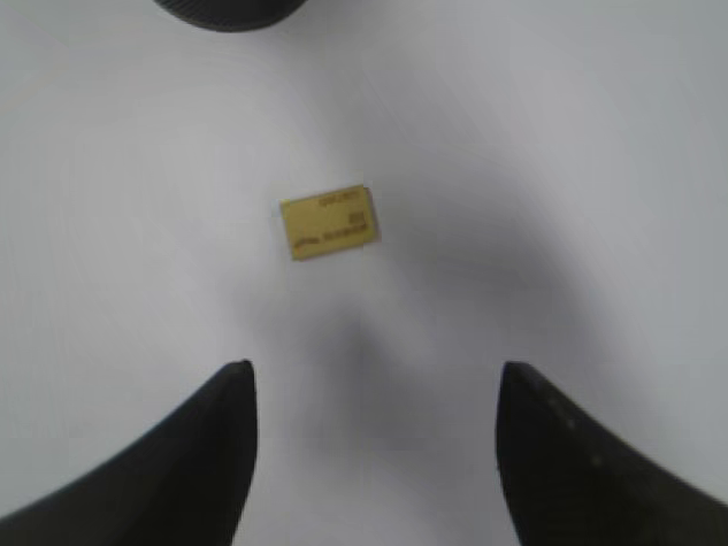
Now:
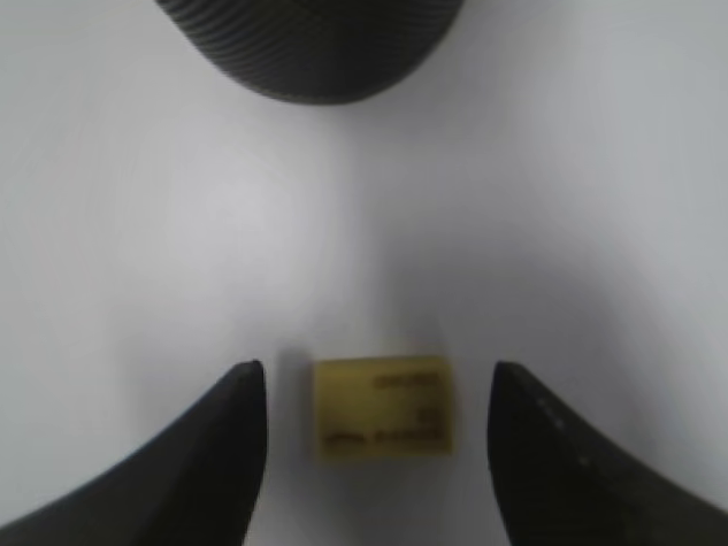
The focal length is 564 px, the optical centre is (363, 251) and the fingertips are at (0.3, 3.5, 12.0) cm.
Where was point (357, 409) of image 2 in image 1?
[311, 222]
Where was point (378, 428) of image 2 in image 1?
[326, 230]
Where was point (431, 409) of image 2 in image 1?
[357, 213]
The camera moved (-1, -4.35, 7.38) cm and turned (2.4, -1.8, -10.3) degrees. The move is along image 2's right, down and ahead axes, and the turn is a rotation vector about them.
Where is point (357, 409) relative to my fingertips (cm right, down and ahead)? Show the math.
Match in image 1: (311, 222)
Lens distortion: small
Without the rotation = (311, 222) rotated by (-2.4, 1.8, 10.3) degrees = (333, 238)
Parallax in y = 238 - 409 = -171 px
Pixels from centre = 238 - 251 = -13 px
Depth = (focal length · move down - pixels from centre · move ahead) / parallax = (564 · (-4.35) - (-13) · 7.38) / (-171) = (-2453.4 - (-95.94)) / (-171) = -2357.46 / (-171) = 13.8 cm
Right of the camera = (x - centre x) · depth / focal length = (357 - 363) · 13.8 / 564 = -0.1 cm
Down from the camera = (y - centre y) · depth / focal length = (409 - 251) · 13.8 / 564 = 3.9 cm
Offset = (right, down, depth) - fingertips = (-0.1, 3.9, 13.8) - (0.3, 3.5, 12.0) = (-0.4, 0.4, 1.8) cm
If I closed now, would that point be between the fingertips? maybe
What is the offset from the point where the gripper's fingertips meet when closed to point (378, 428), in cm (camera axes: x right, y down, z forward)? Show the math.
Match in image 1: (326, 230)
Lens distortion: small
Without the rotation = (326, 230) rotated by (-2.4, 1.8, 10.3) degrees = (346, 249)
Parallax in y = 249 - 428 = -179 px
Pixels from centre = 249 - 251 = -2 px
Depth = (focal length · move down - pixels from centre · move ahead) / parallax = (564 · (-4.35) - (-2) · 7.38) / (-179) = (-2453.4 - (-14.76)) / (-179) = -2438.64 / (-179) = 13.6 cm
Right of the camera = (x - centre x) · depth / focal length = (378 - 363) · 13.6 / 564 = 0.4 cm
Down from the camera = (y - centre y) · depth / focal length = (428 - 251) · 13.6 / 564 = 4.3 cm
Offset = (right, down, depth) - fingertips = (0.4, 4.3, 13.6) - (0.3, 3.5, 12.0) = (0.1, 0.8, 1.6) cm
If I closed now, would that point be between the fingertips? maybe
